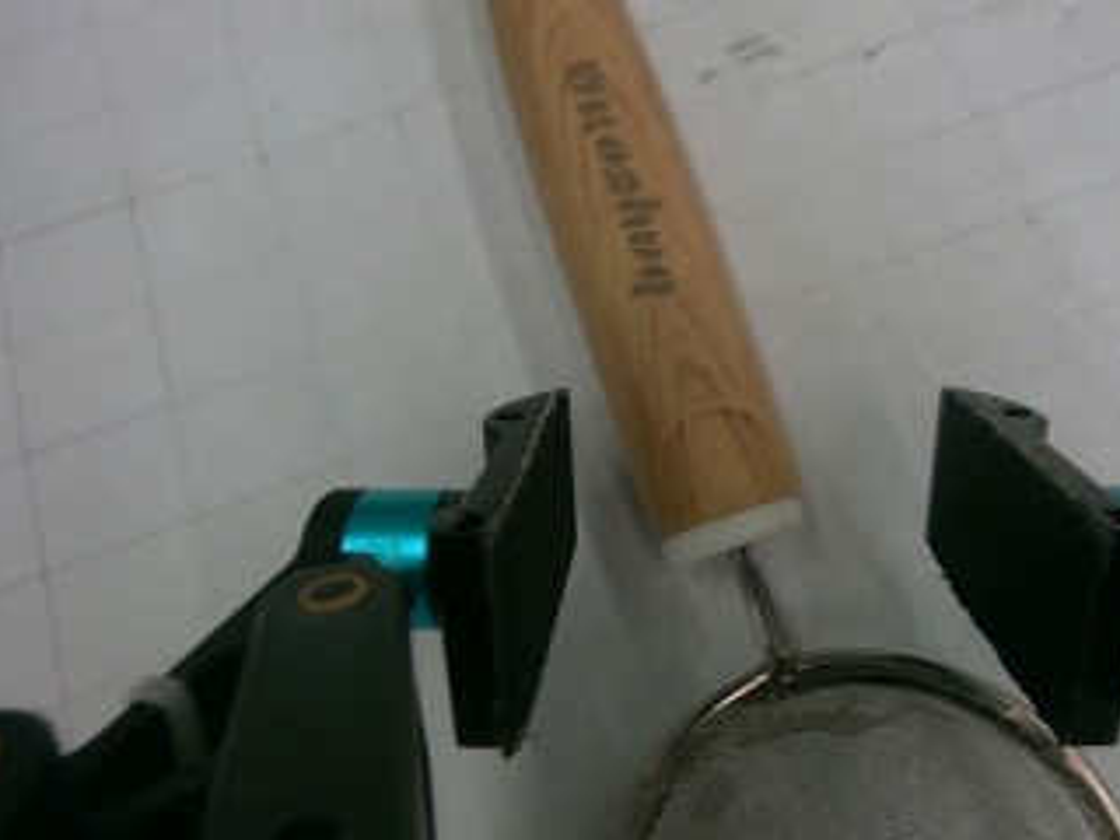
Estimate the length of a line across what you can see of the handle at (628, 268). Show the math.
Physical span ≈ 2.1 cm
Edge pixels: (573, 288), (716, 239)
Span in pixels = √((716 − 573)² + (288 − 239)²) = 151 px
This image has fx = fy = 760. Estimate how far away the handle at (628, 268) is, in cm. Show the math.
Depth = focal length × physical span / span in pixels = 760 × 2.1 / 151 = 10.6 cm
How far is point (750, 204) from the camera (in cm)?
12.9
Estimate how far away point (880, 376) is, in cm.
12.1
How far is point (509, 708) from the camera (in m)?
0.07
